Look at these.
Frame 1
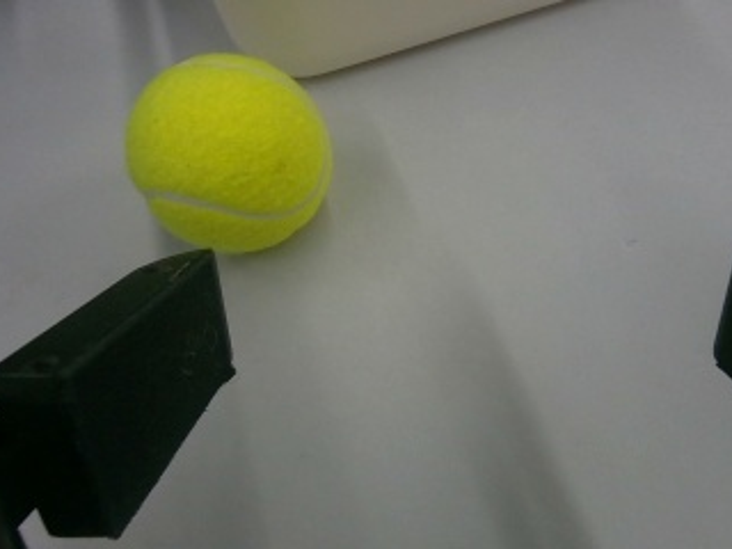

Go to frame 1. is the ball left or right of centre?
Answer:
left
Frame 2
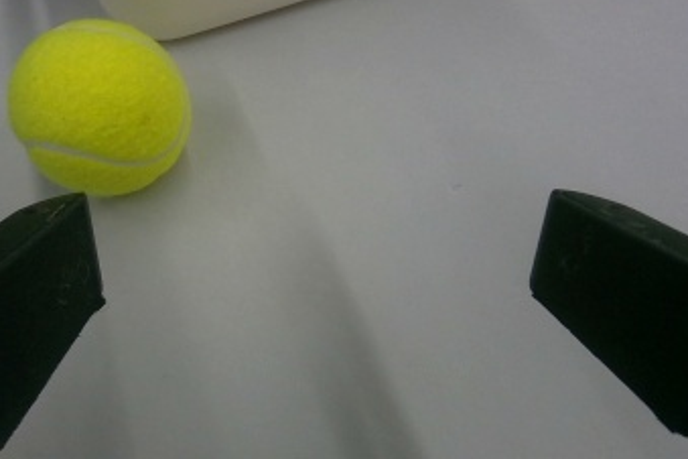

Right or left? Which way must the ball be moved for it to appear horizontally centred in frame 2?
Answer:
right
